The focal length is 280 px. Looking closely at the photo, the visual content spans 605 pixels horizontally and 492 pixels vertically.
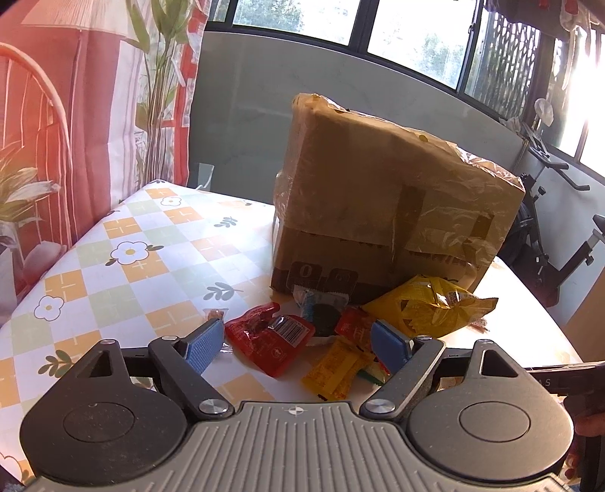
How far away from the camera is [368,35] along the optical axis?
1.202 m

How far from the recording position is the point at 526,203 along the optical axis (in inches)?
49.37

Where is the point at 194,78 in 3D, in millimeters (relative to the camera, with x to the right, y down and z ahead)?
(-286, -498, 642)

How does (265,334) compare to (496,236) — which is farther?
(496,236)

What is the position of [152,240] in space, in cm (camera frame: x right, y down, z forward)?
(-20.6, -2.2, 37.0)

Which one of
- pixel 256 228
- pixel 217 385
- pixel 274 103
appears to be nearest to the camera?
pixel 217 385

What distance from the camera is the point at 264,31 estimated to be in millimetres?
1150

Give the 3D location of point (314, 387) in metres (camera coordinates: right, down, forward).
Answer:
(0.016, 0.120, 0.239)

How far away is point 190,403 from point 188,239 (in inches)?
14.27

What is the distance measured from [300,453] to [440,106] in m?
1.778

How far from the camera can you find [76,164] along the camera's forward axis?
317 millimetres

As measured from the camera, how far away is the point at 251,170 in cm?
147.2

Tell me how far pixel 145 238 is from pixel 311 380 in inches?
11.80

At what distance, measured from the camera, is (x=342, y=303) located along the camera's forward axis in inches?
12.92

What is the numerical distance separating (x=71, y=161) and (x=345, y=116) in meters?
0.382

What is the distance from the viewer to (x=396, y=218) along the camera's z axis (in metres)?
0.280

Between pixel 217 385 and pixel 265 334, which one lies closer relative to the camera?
pixel 217 385

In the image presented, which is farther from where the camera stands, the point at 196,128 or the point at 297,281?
the point at 196,128

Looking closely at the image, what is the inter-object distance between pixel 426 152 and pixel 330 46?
4.647 feet

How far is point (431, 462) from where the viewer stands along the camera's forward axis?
0.040 meters

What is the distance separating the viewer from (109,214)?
1.320 ft

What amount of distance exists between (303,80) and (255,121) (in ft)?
1.077

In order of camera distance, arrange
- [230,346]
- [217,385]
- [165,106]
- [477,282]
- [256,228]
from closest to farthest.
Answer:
[217,385]
[230,346]
[477,282]
[256,228]
[165,106]
